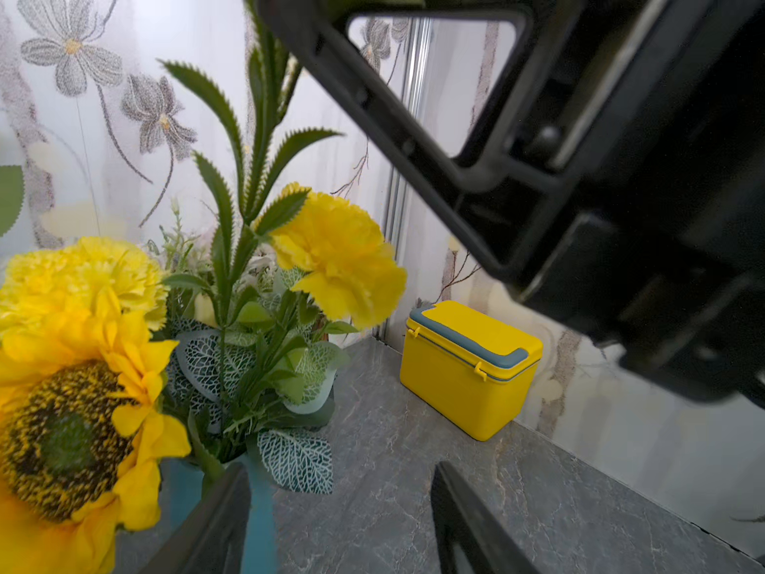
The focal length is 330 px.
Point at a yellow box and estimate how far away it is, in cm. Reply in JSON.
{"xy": [470, 360], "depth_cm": 55.1}
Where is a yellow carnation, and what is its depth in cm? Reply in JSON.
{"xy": [333, 261], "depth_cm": 13.6}
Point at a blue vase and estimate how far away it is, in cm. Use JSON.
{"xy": [188, 485], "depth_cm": 23.7}
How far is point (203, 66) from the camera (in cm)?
47.2
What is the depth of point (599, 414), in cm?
59.0
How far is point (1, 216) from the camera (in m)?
0.243
